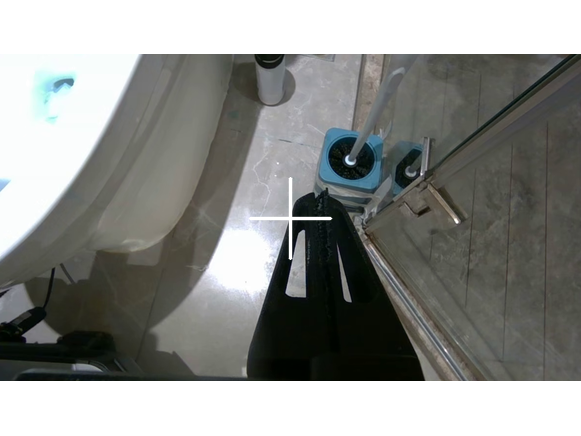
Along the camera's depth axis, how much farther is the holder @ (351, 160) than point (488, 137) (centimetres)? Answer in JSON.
{"estimate_cm": 27.5}
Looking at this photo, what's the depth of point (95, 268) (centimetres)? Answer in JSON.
{"estimate_cm": 63.6}
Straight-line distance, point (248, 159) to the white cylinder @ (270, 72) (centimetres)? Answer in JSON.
{"estimate_cm": 18.6}
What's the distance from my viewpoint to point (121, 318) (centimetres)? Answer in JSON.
{"estimate_cm": 61.5}
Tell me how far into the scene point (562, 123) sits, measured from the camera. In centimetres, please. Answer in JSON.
{"estimate_cm": 20.9}
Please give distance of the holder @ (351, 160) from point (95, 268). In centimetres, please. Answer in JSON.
{"estimate_cm": 55.0}
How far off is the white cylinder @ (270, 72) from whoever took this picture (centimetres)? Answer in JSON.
{"estimate_cm": 63.1}
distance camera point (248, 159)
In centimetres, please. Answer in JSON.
{"estimate_cm": 70.8}
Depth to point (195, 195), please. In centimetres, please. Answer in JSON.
{"estimate_cm": 68.0}
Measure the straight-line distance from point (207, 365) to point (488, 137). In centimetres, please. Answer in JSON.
{"estimate_cm": 58.6}
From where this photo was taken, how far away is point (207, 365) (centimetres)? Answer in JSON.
{"estimate_cm": 60.1}
